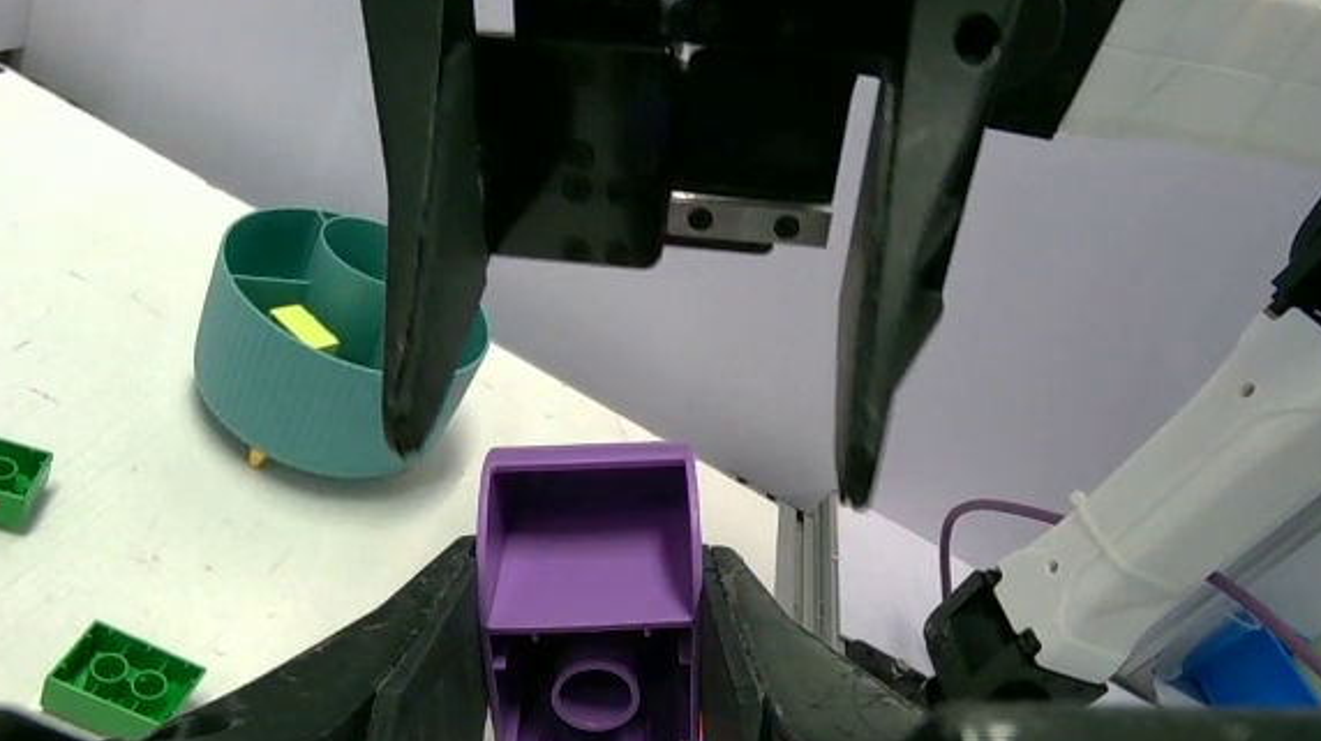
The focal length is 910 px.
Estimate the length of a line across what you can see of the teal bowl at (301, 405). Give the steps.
True size ≈ 14.2 cm
Edge pixels: (316, 475), (366, 221)
Apparent size = √((366 - 316)² + (475 - 221)²) = 259 px
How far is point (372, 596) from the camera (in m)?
0.467
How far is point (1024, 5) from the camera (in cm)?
23.1
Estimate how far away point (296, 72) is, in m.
0.681
